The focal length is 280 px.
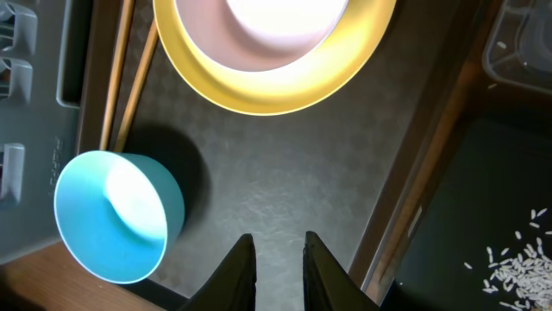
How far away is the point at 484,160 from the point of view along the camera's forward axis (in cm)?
20.0

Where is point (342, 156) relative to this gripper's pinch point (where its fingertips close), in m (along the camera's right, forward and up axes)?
(0.056, 0.131, 0.033)

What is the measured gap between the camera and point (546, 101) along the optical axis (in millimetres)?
186

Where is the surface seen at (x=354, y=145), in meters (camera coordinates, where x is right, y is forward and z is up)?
(0.065, 0.222, 0.007)

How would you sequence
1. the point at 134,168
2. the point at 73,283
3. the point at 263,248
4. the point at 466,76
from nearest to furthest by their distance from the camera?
the point at 466,76, the point at 134,168, the point at 263,248, the point at 73,283

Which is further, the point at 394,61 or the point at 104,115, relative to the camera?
the point at 104,115

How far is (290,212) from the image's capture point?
0.805 ft

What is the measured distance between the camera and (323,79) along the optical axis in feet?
0.69

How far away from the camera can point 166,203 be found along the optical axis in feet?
0.76

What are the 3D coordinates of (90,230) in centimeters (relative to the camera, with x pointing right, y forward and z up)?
(-17.9, 27.1, -7.4)

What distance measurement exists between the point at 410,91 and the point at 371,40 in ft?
0.16

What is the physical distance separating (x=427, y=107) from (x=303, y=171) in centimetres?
10.6

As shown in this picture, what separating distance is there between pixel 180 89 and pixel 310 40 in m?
0.12

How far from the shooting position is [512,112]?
19.1 cm

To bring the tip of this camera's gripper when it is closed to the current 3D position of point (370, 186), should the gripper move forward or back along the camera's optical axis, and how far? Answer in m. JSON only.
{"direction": "forward", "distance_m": 0.129}

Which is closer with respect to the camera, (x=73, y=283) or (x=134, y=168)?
(x=134, y=168)

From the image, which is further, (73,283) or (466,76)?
(73,283)

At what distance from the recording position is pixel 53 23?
0.23 metres

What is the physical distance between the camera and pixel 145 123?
26.8cm

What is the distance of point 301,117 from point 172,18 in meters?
0.14

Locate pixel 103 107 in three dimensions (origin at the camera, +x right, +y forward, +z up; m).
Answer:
(-0.165, 0.271, 0.045)

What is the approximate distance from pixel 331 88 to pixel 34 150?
0.27 meters

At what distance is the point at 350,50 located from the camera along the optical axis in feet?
0.66

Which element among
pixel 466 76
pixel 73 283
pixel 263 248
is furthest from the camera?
pixel 73 283

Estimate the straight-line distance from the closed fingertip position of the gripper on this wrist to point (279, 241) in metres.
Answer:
0.16

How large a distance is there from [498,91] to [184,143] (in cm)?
25.1

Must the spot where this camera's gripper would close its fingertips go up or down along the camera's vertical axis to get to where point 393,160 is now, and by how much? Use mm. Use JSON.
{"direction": "up", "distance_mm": 30}
